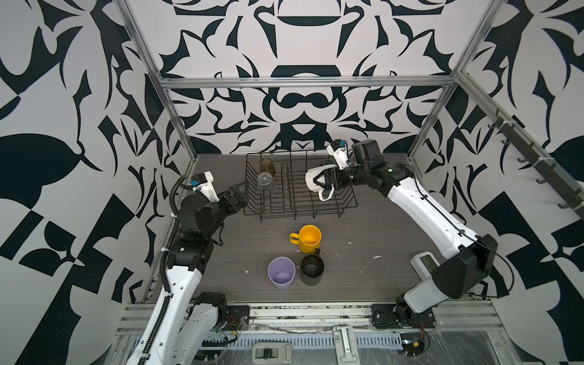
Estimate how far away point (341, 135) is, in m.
1.190
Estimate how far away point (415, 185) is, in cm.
52.3
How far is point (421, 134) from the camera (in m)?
1.159
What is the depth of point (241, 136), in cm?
119.6
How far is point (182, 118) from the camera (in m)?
1.110
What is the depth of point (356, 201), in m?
0.916
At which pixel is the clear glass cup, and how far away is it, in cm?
(265, 179), 98.4 cm
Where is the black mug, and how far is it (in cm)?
(312, 266), 85.4 cm
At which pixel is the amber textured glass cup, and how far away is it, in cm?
(266, 165), 105.8 cm
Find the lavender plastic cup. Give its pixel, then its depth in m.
(282, 270), 0.735 m
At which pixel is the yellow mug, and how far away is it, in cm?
(308, 238), 91.8 cm
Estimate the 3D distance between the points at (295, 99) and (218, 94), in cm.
34.0
